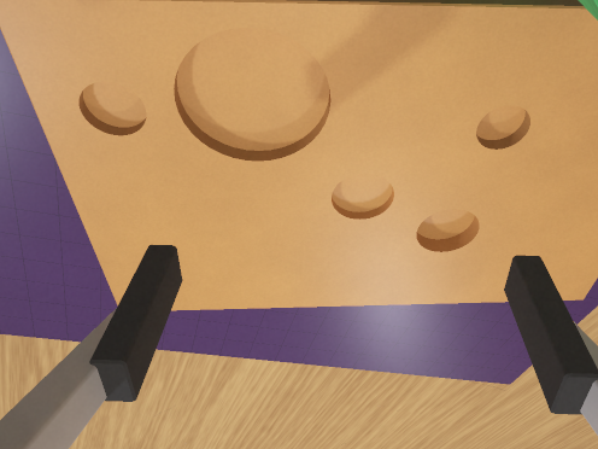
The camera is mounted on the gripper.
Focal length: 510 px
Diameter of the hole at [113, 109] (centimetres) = 1.8
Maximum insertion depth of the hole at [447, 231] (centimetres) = 0.7
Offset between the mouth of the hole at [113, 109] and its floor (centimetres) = 0.4
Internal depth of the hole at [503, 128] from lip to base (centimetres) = 0.5
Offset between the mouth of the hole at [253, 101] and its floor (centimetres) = 0.5
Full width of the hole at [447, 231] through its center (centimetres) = 2.3
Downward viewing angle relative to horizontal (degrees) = 44
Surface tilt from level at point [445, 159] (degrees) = 0
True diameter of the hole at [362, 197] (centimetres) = 2.2
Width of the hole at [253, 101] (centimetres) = 4.4
